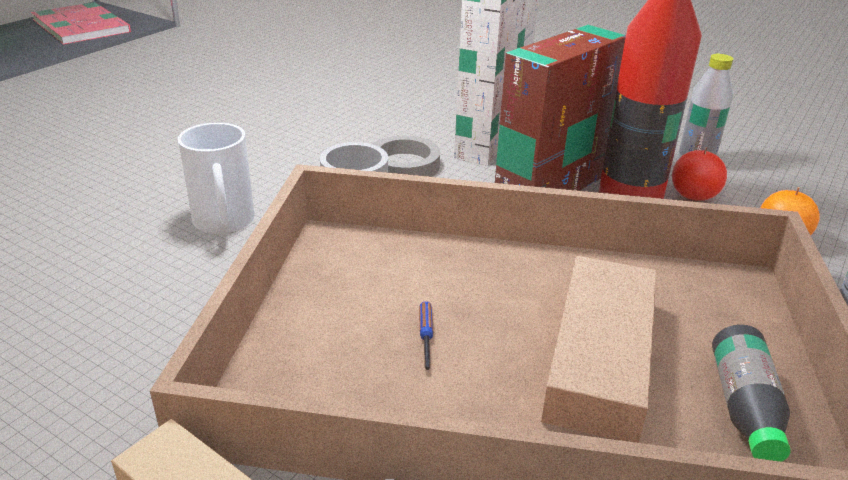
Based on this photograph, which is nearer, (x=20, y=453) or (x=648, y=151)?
(x=20, y=453)

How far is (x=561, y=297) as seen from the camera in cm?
82.6

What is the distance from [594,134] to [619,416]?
0.47 metres

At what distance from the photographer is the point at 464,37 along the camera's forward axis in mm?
1006

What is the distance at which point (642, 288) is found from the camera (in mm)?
766

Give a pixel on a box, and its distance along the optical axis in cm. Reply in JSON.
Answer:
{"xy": [558, 109], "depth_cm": 90.9}

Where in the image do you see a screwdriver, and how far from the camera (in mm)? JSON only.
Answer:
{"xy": [426, 329], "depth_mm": 754}

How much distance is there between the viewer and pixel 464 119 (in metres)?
1.07

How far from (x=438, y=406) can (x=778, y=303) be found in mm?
418

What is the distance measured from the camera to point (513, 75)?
35.34 inches

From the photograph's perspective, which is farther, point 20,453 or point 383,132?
point 383,132

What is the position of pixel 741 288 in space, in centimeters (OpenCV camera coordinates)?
(36.5, 5.6, 84.8)

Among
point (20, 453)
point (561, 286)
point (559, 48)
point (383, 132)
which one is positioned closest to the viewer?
point (20, 453)

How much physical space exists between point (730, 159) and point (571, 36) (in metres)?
0.36

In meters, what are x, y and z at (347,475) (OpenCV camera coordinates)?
(-0.063, 0.195, 0.612)

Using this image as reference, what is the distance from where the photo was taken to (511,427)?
56.9 centimetres

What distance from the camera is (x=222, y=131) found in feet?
3.05

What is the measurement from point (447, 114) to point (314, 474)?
761mm

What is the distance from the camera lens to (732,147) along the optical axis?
1.17m
